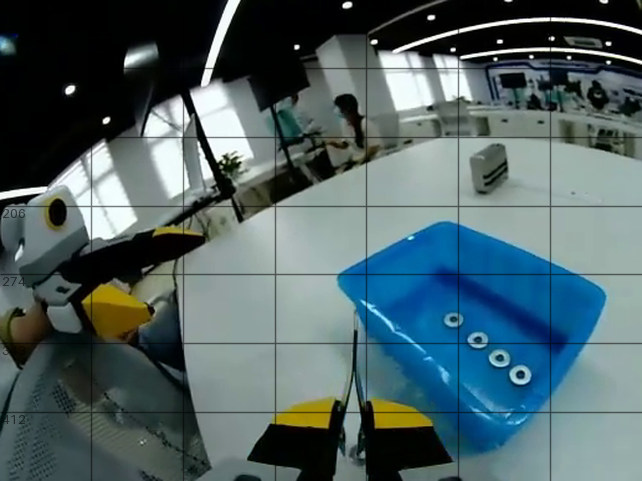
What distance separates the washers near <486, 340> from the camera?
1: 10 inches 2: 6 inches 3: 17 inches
2
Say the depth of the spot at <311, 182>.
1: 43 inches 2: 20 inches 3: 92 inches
3
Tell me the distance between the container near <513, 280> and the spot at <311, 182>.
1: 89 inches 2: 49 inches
1
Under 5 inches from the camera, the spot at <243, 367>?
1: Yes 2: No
2
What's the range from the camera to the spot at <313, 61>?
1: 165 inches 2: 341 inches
1
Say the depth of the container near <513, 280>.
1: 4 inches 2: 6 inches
2
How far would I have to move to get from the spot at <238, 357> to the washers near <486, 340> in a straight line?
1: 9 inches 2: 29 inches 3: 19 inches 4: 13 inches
1
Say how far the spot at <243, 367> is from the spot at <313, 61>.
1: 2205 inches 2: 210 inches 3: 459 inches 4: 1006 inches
2
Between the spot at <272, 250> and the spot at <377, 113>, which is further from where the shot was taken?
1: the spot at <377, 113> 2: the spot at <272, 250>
1
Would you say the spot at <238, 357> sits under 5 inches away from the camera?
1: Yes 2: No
2
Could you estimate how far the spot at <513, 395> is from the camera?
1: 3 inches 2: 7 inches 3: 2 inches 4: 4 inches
4
